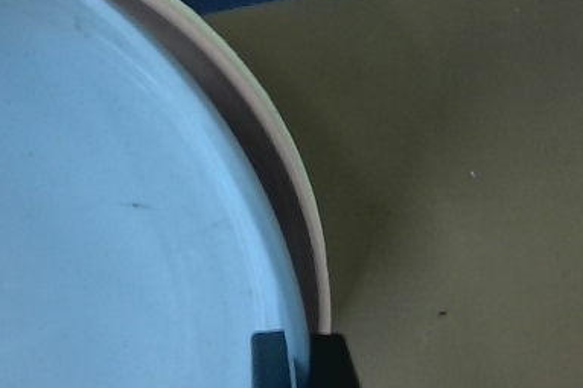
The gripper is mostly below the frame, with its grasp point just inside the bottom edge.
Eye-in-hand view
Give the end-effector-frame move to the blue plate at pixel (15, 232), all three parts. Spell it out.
left by eight centimetres, up by two centimetres, forward by five centimetres
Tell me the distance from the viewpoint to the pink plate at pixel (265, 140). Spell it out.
nineteen centimetres
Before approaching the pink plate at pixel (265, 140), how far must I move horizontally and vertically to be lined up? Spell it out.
left by one centimetre, up by five centimetres
